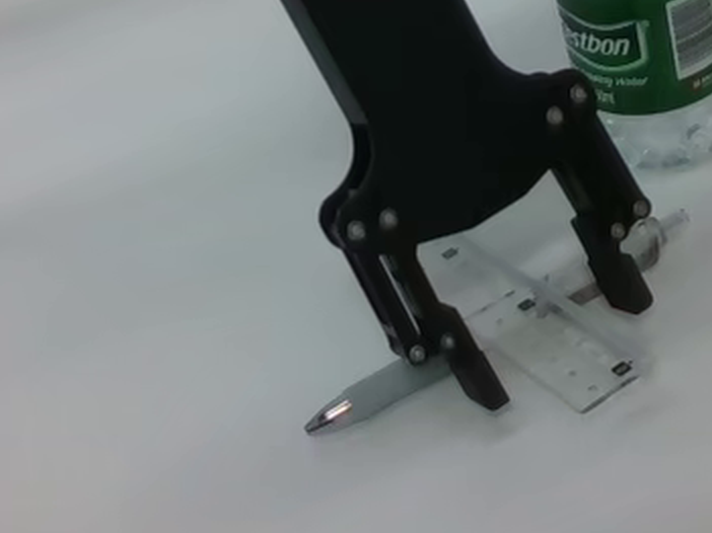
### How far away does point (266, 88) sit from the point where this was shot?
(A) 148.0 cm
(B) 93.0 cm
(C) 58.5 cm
(C) 58.5 cm

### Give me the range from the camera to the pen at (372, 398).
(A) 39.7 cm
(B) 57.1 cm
(A) 39.7 cm

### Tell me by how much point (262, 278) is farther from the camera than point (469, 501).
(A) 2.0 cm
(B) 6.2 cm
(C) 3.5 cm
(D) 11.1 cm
(D) 11.1 cm

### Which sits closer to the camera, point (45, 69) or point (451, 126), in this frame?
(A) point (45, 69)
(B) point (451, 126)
(B) point (451, 126)

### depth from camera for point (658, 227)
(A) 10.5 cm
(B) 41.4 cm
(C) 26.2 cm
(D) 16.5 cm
(B) 41.4 cm

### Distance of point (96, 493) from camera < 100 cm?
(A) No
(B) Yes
(B) Yes

